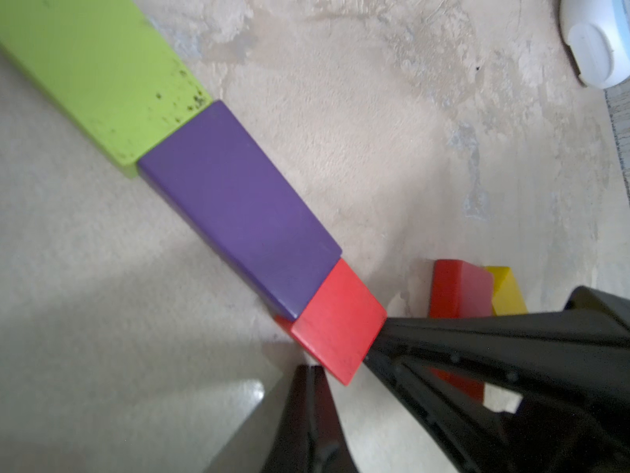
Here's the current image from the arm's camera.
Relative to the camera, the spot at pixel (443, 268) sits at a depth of 137 millimeters.
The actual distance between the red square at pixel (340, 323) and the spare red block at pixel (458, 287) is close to 73 millimeters.
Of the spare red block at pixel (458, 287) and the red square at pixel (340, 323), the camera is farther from the spare red block.
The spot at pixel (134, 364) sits 74 millimeters from the camera.
